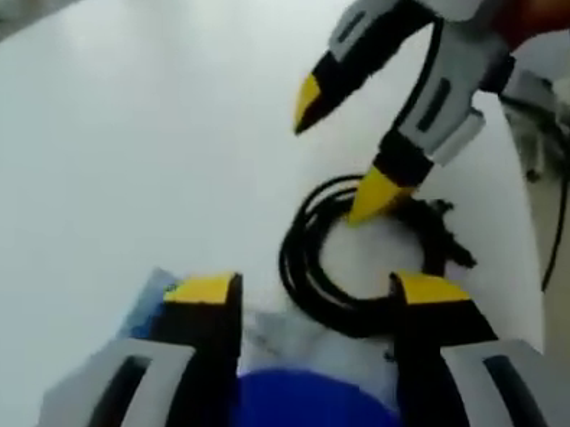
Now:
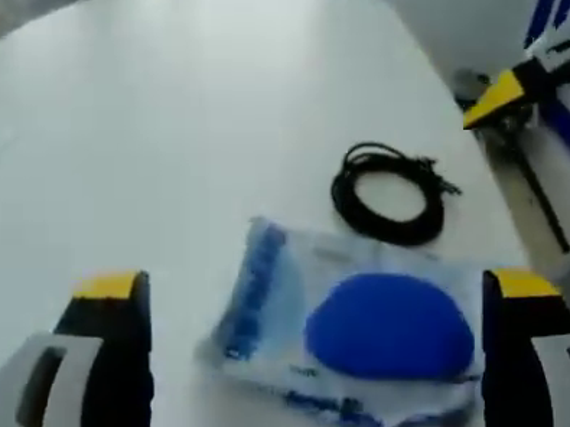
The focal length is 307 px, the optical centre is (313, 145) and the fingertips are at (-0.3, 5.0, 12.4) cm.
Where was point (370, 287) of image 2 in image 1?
[282, 386]
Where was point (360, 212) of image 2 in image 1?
[302, 285]
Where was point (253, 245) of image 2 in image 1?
[143, 307]
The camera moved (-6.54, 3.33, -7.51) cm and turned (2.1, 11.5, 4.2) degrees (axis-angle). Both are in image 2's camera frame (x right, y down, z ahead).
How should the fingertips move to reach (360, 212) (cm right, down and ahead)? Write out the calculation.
In image 1: (302, 285)
Lens distortion: small
Without the rotation = (302, 285) rotated by (-2.1, -11.5, -4.2) degrees = (250, 305)
Disparity in x = 250 - 360 = -110 px
Pixels from centre = 250 - 313 = -63 px
Depth = (focal length * move right - pixels from centre * move ahead) / disparity = (307 * (-6.54) - (-63) * (-7.51)) / (-110) = (-2007.78 - 473.13) / (-110) = -2480.91 / (-110) = 22.6 cm
Right of the camera = (x - centre x) * depth / focal length = (360 - 313) * 22.6 / 307 = 3.5 cm
Down from the camera = (y - centre y) * depth / focal length = (212 - 145) * 22.6 / 307 = 4.9 cm
Offset = (right, down, depth) - fingertips = (3.5, 4.9, 22.6) - (-0.3, 5.0, 12.4) = (3.8, -0.1, 10.2) cm
Between the fingers? no
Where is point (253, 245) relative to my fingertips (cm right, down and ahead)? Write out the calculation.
In image 1: (143, 307)
Lens distortion: too large to triangulate
Depth ≈ 17.3 cm
Right of the camera ≈ -3.6 cm
Down from the camera ≈ 6.0 cm
Offset = (right, down, depth) - fingertips = (-3.6, 6.0, 17.3) - (-0.3, 5.0, 12.4) = (-3.3, 1.0, 4.9) cm
Between the fingers? no
